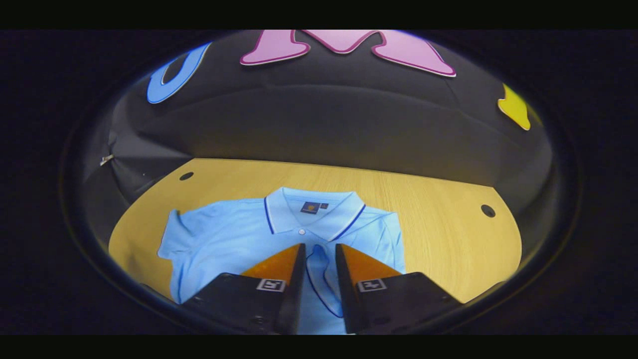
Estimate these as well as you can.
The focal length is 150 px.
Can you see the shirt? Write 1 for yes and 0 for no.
1
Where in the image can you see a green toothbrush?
This photo doesn't show any green toothbrush.
